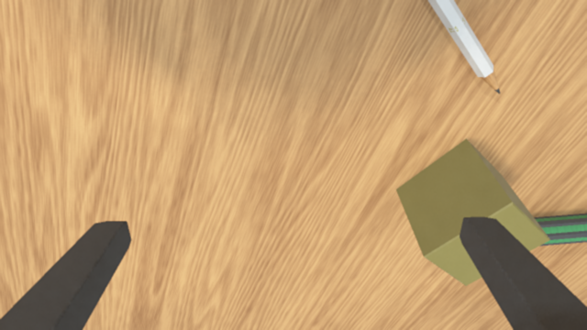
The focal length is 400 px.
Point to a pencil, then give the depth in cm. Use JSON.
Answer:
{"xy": [466, 40], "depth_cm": 15.4}

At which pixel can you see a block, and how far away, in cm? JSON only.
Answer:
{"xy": [458, 198], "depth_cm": 17.8}

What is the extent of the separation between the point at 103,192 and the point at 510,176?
0.210 m

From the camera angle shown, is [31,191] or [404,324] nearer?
[31,191]

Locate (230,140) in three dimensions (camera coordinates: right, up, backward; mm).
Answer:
(-29, 11, -183)

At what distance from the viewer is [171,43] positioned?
0.153 metres

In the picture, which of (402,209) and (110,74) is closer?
(110,74)

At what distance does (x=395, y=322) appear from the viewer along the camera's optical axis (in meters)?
0.296

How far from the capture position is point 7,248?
0.216 metres

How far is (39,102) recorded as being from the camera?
0.538ft

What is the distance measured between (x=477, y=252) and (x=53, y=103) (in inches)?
6.53

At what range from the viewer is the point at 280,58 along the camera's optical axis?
160 mm

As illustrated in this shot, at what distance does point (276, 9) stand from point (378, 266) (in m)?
0.171

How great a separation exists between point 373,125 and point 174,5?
0.320 feet

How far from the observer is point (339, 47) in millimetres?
159

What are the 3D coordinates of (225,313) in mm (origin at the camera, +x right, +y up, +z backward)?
(-47, -102, -272)

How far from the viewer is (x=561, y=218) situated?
0.227 meters

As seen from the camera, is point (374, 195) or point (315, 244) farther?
point (315, 244)

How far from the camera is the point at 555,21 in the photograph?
6.27 inches
